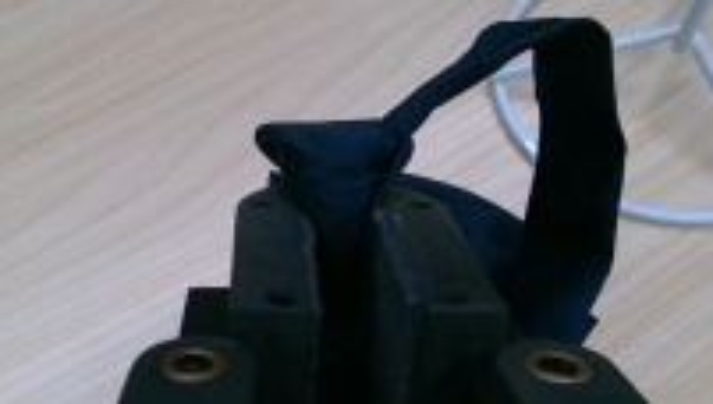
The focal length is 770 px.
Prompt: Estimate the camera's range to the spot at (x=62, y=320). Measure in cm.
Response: Approx. 27.5 centimeters

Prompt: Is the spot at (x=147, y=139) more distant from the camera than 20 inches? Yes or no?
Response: No

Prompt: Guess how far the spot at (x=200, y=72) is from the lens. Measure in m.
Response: Approx. 0.337 meters

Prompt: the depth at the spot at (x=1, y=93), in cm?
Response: Approx. 33.2 centimeters

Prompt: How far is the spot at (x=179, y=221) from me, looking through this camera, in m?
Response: Approx. 0.298 meters

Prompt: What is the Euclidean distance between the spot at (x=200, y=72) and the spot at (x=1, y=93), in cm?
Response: Approx. 8.9 centimeters

